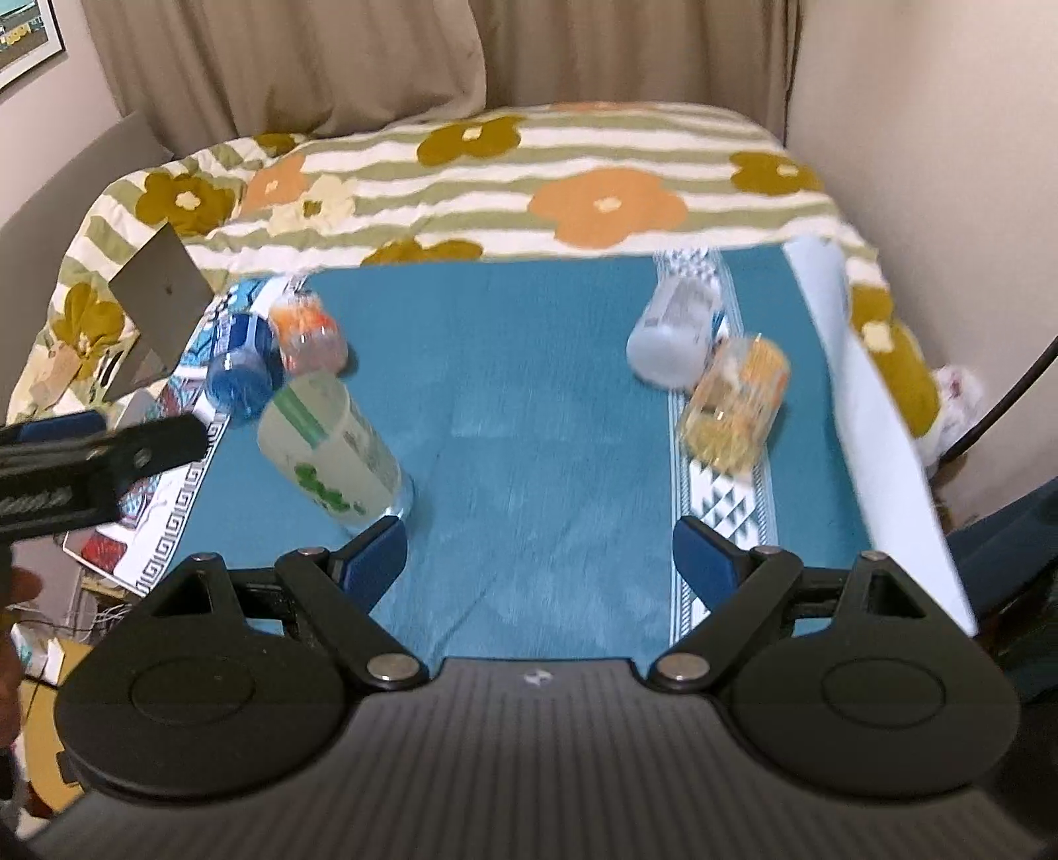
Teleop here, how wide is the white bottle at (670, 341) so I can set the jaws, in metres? Somewhere near 0.056 metres.
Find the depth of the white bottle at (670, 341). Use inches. Roughly 13.1 inches.
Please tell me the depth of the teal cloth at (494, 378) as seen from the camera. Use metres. That's 0.398 metres.
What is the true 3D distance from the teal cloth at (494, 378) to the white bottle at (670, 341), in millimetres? About 144 millimetres.
